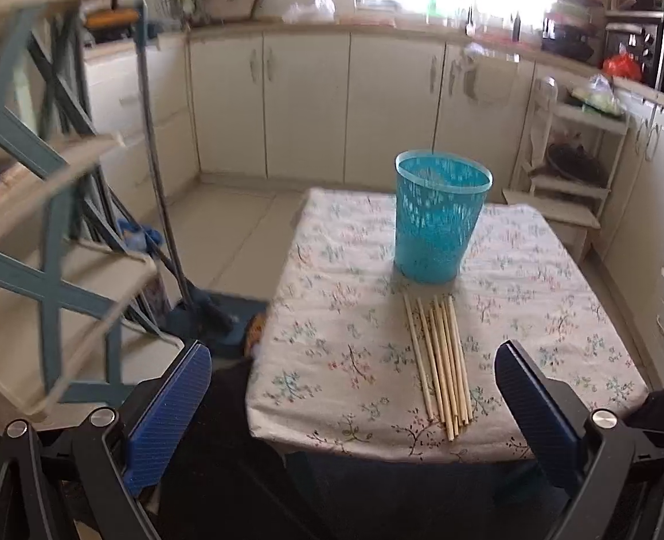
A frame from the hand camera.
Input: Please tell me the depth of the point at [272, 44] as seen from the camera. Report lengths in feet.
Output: 4.0
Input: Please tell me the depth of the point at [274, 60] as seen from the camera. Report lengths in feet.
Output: 4.2
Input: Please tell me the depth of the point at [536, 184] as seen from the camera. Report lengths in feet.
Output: 3.6
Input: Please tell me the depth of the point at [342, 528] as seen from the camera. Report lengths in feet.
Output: 1.9
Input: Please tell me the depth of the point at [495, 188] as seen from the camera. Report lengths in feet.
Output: 4.7
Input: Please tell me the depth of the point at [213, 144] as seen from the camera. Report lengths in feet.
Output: 5.2
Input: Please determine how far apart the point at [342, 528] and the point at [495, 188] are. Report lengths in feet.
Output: 4.6
